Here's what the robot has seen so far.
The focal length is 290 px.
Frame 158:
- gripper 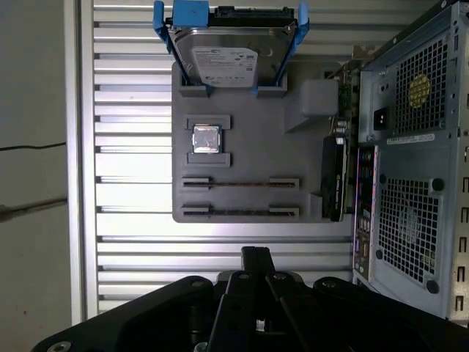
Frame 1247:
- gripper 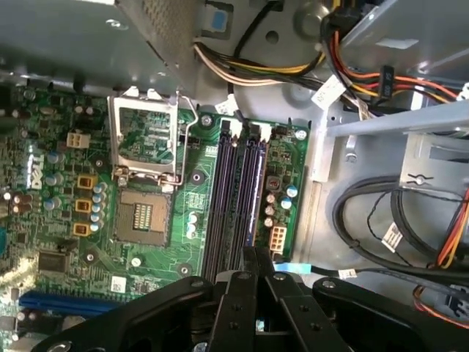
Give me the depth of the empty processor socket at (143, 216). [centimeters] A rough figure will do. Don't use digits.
twenty-two centimetres
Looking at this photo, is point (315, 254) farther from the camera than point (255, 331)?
yes
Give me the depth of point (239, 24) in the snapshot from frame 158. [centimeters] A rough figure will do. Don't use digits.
twenty-two centimetres
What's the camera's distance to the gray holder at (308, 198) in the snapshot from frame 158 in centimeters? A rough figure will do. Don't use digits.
thirty-seven centimetres
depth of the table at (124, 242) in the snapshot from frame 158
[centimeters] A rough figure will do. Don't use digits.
thirty-eight centimetres
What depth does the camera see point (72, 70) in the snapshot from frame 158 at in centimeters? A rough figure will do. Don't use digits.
thirty-six centimetres
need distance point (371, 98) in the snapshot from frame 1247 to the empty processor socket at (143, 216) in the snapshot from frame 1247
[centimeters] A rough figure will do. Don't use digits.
nineteen centimetres
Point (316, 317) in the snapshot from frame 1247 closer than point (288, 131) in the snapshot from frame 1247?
yes
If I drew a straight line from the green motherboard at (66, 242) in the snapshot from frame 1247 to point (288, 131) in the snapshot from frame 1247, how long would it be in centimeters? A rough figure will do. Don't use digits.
nineteen centimetres
